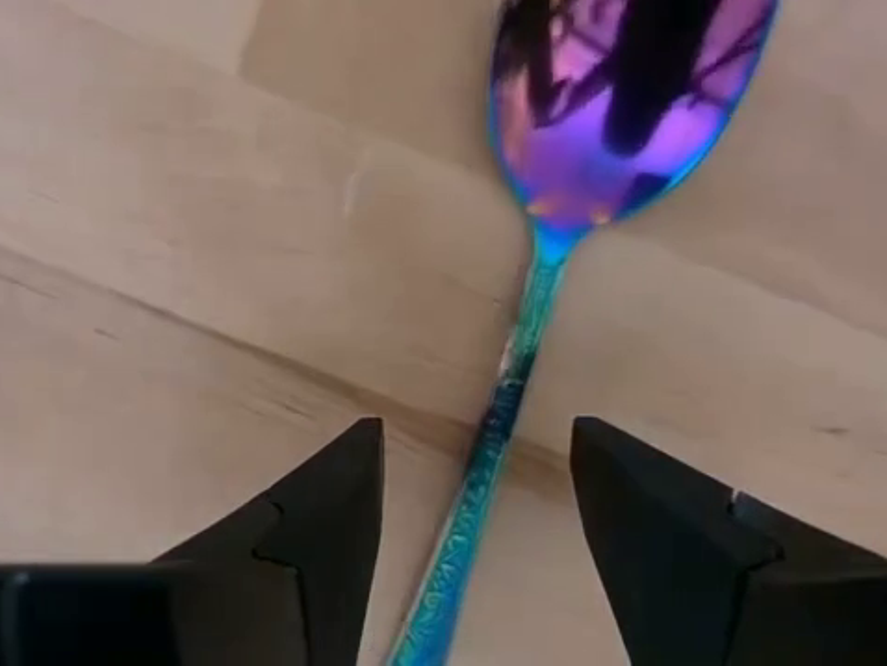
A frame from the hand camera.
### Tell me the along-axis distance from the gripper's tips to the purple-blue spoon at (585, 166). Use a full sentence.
Along the tool axis, the purple-blue spoon at (585, 166) sits beyond the tool tip by 1.1 centimetres.

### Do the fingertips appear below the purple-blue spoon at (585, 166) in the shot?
Yep.

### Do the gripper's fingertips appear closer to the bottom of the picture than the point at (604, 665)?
Nope.

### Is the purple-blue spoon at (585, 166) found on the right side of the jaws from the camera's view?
yep

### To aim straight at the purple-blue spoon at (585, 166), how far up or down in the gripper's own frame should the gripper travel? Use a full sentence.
Looking through the wrist camera, the vertical separation between the gripper's forward line and the purple-blue spoon at (585, 166) is 4.6 centimetres up.

